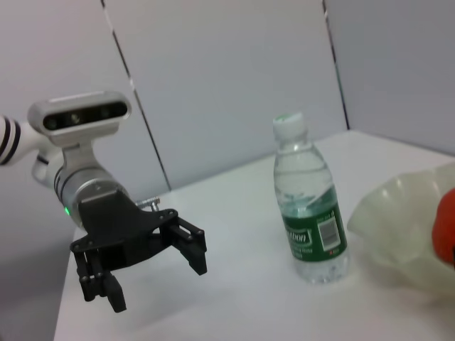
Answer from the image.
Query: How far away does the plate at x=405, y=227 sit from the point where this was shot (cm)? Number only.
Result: 48
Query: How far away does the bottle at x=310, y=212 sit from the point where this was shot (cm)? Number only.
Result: 41
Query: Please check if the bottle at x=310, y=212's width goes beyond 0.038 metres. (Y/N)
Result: Y
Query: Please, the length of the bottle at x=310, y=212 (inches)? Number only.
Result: 7
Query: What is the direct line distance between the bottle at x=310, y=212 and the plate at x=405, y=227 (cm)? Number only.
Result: 14
